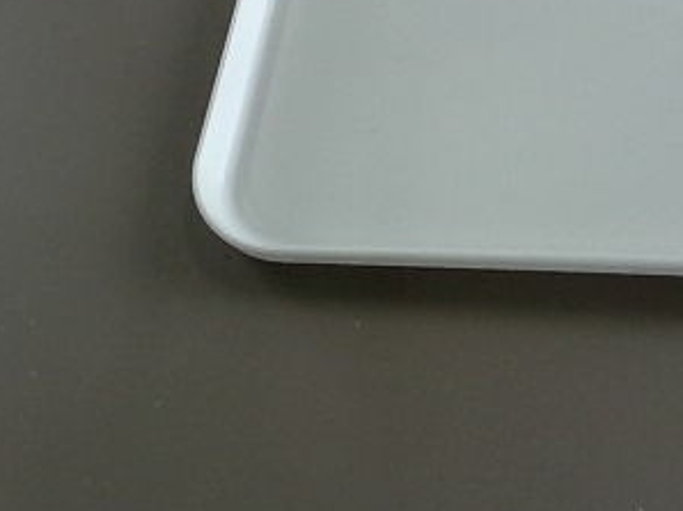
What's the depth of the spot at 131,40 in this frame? 39.2 cm
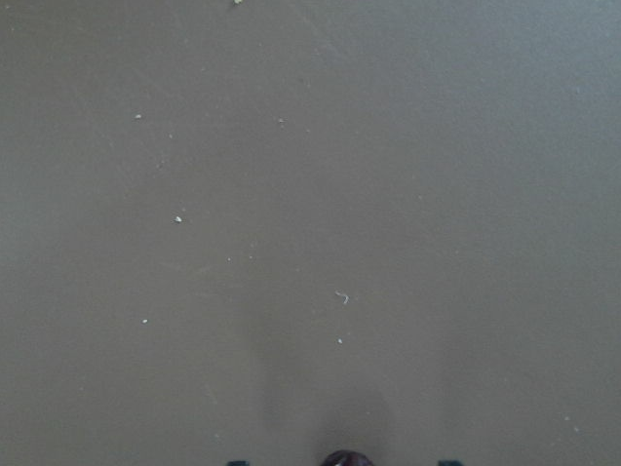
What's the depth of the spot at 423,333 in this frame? 17.4 cm
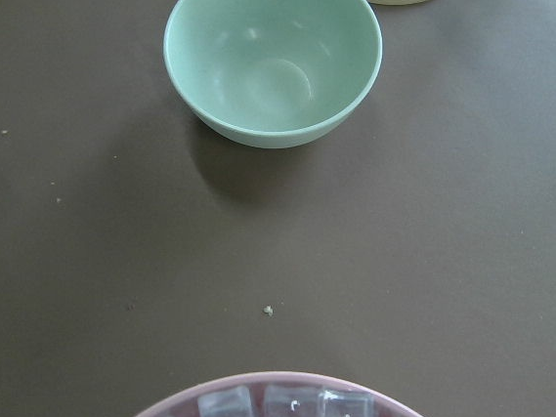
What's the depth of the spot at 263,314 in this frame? 27.8 cm
